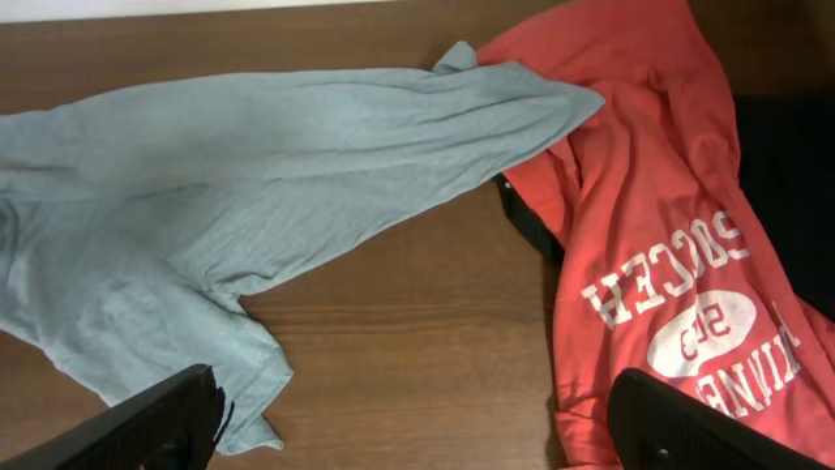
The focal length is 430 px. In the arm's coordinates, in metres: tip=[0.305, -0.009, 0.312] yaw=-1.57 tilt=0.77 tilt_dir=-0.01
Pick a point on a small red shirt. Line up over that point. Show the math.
Small red shirt: pixel (680, 307)
Spot straight below the gripper: (409, 385)
Error right in the image ≈ 0.246 m
Error up in the image ≈ 0.069 m
Image right, in the arm's axes = (cos(yaw), sin(yaw)) = (cos(-1.57), sin(-1.57)) = (0.001, -1.000)
Image up, in the arm's axes = (-sin(yaw), cos(yaw)) = (1.000, 0.001)
Move = error right × image right + error up × image up = 0.246 × (0.001, -1.000) + 0.069 × (1.000, 0.001) = (0.069, -0.246) m
New position = tip + move = (0.305, -0.009) + (0.069, -0.246) = (0.374, -0.255) m
Length of the move = √(0.069² + (-0.246)²) = 0.255 m
Lined up to begin with (within 0.02 m)? 0.255 ≥ 0.02, so no
